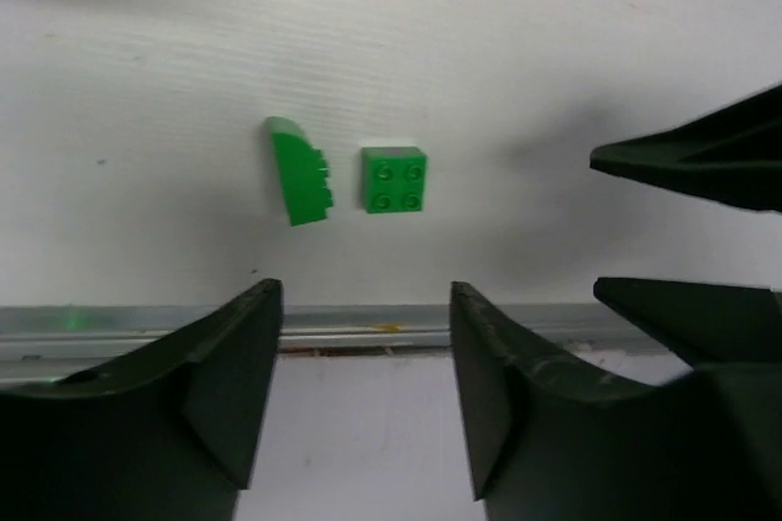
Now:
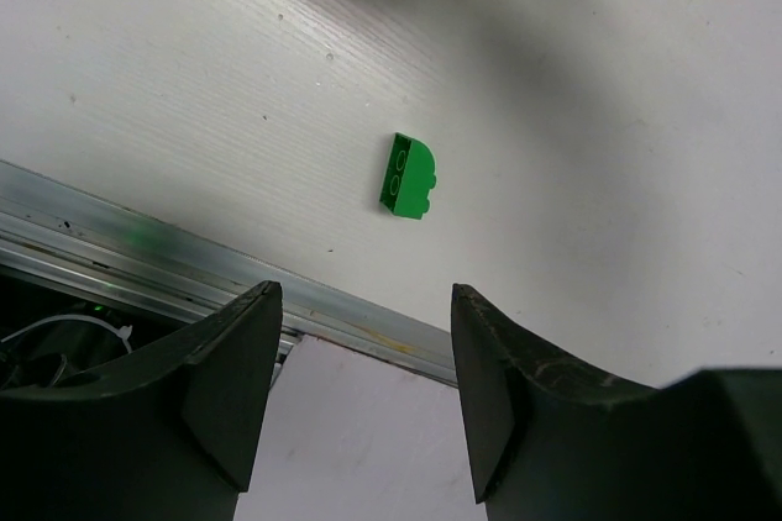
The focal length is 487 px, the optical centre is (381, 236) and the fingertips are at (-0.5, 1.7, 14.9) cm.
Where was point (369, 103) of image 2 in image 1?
[217, 95]
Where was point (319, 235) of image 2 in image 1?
[234, 260]
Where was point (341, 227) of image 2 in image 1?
[256, 244]
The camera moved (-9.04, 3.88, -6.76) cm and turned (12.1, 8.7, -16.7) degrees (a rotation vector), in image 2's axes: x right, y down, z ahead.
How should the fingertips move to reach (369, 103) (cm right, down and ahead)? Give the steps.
In image 1: (217, 95)
Lens distortion: small
Without the rotation = (217, 95) rotated by (-12.1, -8.7, 16.7) degrees = (175, 144)
Disparity in x = 175 − 369 = -194 px
Pixels from centre = 175 − 381 = -206 px
Depth = (focal length × move right − pixels from centre × move ahead) ÷ disparity = (487 × (-9.04) − (-206) × (-6.76)) ÷ (-194) = (-4402.48 − 1392.56) ÷ (-194) = -5795.04 ÷ (-194) = 29.9 cm
Right of the camera = (x − centre x) × depth ÷ focal length = (369 − 381) × 29.9 ÷ 487 = -0.7 cm
Down from the camera = (y − centre y) × depth ÷ focal length = (103 − 236) × 29.9 ÷ 487 = -8.2 cm
From the fingertips = (right, down, depth) − fingertips = (-0.7, -8.2, 29.9) − (-0.5, 1.7, 14.9) = (-0.2, -9.9, 15.0) cm
Would closing now pinch that exact spot? no
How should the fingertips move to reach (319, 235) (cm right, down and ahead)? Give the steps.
In image 1: (234, 260)
Lens distortion: small
Without the rotation = (234, 260) rotated by (-12.1, -8.7, 16.7) degrees = (128, 310)
Disparity in x = 128 − 319 = -191 px
Pixels from centre = 128 − 381 = -253 px
Depth = (focal length × move right − pixels from centre × move ahead) ÷ disparity = (487 × (-9.04) − (-253) × (-6.76)) ÷ (-191) = (-4402.48 − 1710.28) ÷ (-191) = -6112.76 ÷ (-191) = 32.0 cm
Right of the camera = (x − centre x) × depth ÷ focal length = (319 − 381) × 32.0 ÷ 487 = -4.1 cm
Down from the camera = (y − centre y) × depth ÷ focal length = (235 − 236) × 32.0 ÷ 487 = -0.1 cm
From the fingertips = (right, down, depth) − fingertips = (-4.1, -0.1, 32.0) − (-0.5, 1.7, 14.9) = (-3.6, -1.8, 17.1) cm
Would closing now pinch that exact spot? no
